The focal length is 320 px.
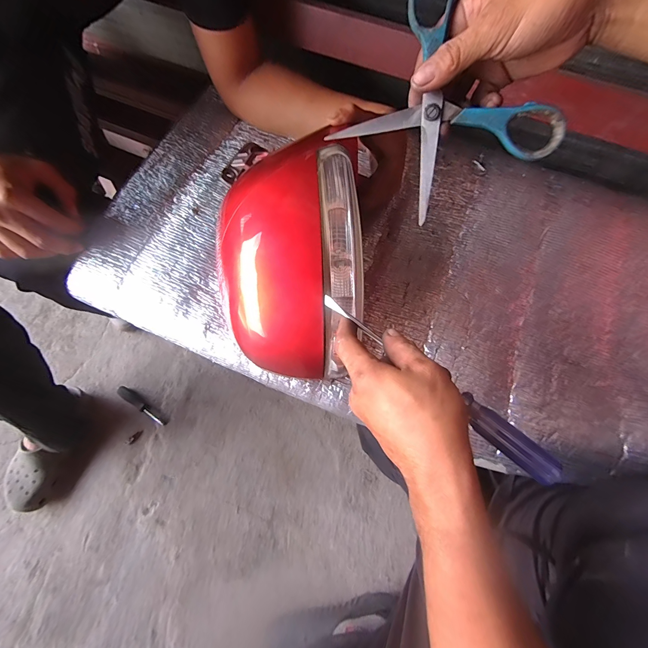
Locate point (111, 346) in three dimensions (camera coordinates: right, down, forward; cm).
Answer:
(-56.6, 5.9, 86.1)

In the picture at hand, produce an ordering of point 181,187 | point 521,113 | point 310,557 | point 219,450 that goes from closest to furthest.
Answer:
point 521,113 → point 181,187 → point 310,557 → point 219,450

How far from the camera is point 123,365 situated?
2.762 ft

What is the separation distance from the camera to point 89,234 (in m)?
0.43

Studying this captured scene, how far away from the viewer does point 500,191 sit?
45.3 cm

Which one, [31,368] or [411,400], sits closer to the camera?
[411,400]

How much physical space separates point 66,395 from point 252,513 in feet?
1.57

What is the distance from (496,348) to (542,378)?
57 millimetres

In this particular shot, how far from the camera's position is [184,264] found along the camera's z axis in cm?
42.5

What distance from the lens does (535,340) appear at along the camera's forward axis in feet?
1.27

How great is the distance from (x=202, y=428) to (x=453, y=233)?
68.6cm

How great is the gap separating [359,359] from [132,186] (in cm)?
42.7

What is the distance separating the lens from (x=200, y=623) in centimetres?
62.9

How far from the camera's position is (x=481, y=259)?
1.364ft

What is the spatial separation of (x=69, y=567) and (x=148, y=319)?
25.69 inches

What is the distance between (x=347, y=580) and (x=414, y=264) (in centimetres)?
64.3

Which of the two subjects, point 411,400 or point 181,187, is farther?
point 181,187

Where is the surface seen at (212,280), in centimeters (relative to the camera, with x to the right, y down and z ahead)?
(-14.5, -5.7, 42.3)

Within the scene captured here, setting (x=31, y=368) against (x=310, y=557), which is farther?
(x=310, y=557)

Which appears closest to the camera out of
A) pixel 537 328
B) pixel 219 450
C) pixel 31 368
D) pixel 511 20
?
pixel 511 20

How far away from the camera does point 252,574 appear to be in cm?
66.0

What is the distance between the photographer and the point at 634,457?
1.017ft

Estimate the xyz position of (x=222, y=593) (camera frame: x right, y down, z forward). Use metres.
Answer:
(-0.204, 0.542, 0.650)
